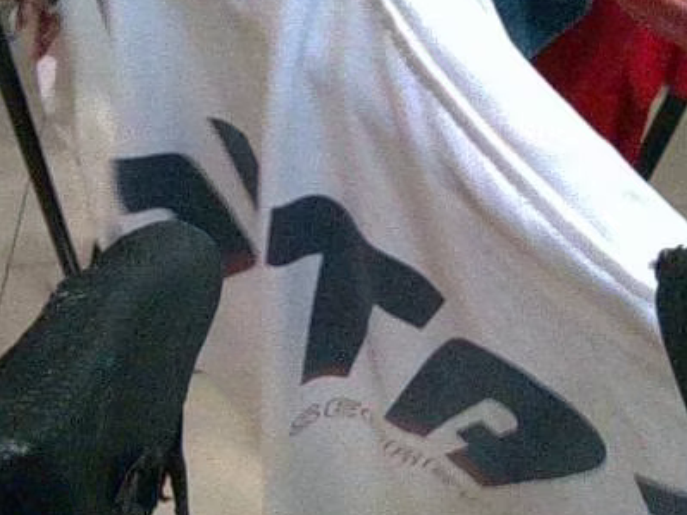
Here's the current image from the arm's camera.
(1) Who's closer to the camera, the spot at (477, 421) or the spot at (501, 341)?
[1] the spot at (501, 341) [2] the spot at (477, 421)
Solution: [1]
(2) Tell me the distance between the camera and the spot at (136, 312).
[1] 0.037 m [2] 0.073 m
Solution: [2]
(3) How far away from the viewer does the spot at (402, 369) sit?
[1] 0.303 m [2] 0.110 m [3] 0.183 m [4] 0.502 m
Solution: [1]
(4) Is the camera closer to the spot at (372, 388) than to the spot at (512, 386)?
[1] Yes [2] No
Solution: [2]
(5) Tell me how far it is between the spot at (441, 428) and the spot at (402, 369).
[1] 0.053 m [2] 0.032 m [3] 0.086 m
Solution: [2]
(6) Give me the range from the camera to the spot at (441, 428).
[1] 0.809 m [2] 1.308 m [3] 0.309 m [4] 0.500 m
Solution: [3]
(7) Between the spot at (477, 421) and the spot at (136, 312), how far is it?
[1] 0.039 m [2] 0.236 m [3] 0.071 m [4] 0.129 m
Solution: [2]
